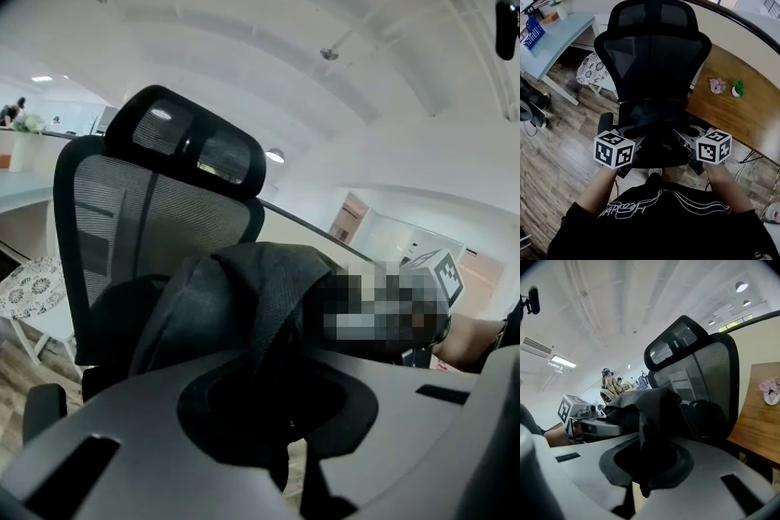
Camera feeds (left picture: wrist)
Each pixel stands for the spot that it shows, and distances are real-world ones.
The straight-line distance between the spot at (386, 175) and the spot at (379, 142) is 2.4 ft.
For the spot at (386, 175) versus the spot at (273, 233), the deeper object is the spot at (386, 175).
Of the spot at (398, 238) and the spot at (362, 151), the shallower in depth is the spot at (362, 151).
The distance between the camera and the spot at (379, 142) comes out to 6.8 ft.
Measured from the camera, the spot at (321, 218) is 11.7 ft away.
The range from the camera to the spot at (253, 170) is 1.2 ft.
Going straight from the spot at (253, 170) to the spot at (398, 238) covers 14.1 ft.
